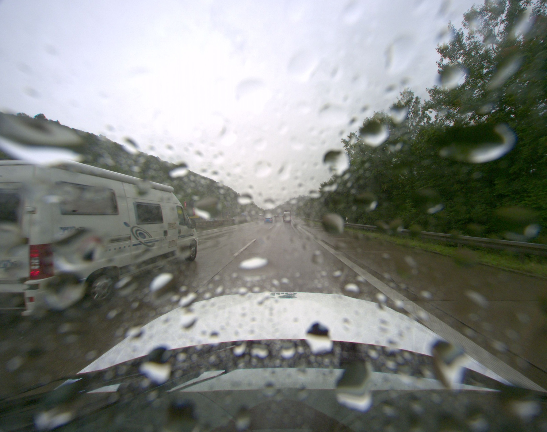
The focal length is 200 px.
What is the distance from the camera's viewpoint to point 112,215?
161 inches

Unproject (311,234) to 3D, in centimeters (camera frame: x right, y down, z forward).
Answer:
(265, 155, 1597)

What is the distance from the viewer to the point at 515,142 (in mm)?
9531

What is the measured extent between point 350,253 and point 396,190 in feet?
47.9

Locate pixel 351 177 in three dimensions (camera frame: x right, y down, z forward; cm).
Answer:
(885, -436, 2427)

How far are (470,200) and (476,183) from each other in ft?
3.05

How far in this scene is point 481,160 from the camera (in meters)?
10.2

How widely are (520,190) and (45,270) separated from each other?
47.5ft

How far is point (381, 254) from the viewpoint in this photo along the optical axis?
24.6 ft

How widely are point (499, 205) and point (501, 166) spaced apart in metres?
3.04

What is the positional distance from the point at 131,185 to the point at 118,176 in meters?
0.36

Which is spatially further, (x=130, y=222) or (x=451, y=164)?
(x=451, y=164)

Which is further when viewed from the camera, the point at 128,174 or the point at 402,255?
the point at 402,255

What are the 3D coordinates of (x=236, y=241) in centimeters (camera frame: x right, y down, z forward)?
(-253, 161, 1266)

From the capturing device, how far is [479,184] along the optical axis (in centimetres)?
1039

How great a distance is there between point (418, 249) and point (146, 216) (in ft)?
32.3

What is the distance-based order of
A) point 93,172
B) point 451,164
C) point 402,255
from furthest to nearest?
point 451,164 > point 402,255 > point 93,172

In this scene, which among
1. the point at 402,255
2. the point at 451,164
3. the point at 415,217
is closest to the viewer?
the point at 402,255

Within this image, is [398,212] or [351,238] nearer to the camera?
[351,238]

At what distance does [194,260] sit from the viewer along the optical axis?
695cm

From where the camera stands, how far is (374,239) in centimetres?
1284

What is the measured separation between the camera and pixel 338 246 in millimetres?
9670

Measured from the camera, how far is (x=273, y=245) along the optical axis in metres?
10.3
